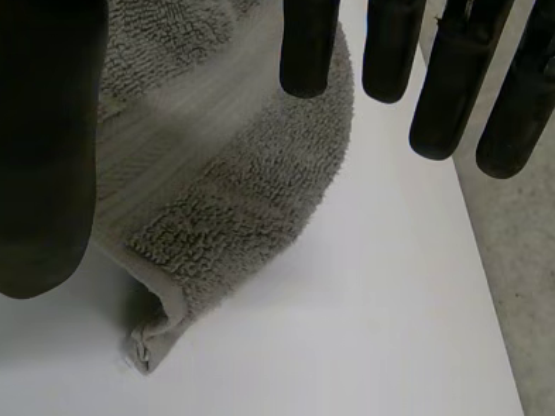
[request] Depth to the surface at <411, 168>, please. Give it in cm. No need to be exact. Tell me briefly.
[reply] The surface at <411, 168> lies at roughly 50 cm from the camera.
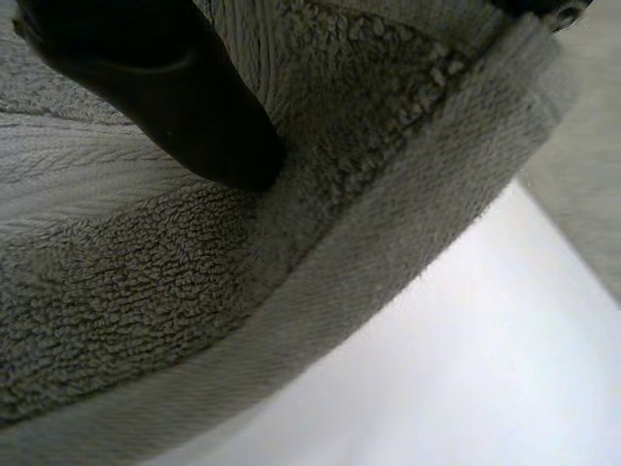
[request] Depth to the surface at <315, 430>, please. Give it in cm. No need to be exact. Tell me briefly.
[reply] The surface at <315, 430> lies at roughly 24 cm from the camera.
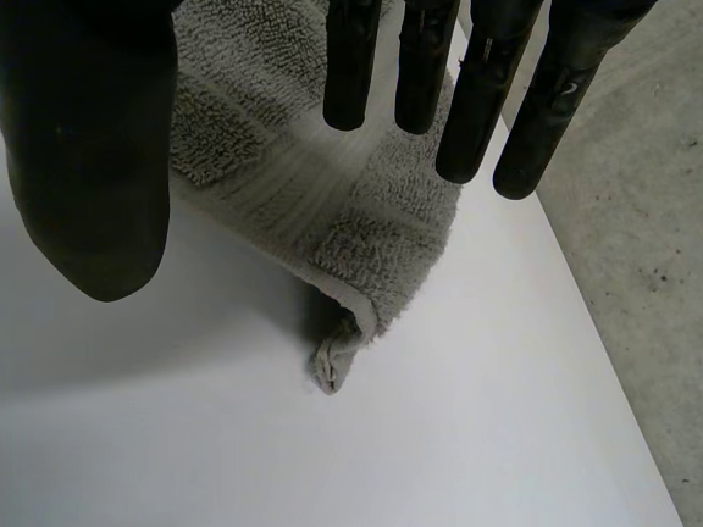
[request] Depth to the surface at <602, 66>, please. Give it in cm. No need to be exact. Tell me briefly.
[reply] The surface at <602, 66> lies at roughly 52 cm from the camera.
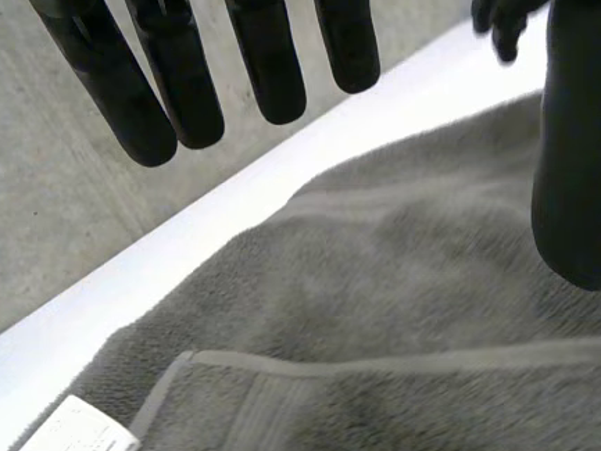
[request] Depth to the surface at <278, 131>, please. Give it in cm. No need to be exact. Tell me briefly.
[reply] The surface at <278, 131> lies at roughly 74 cm from the camera.
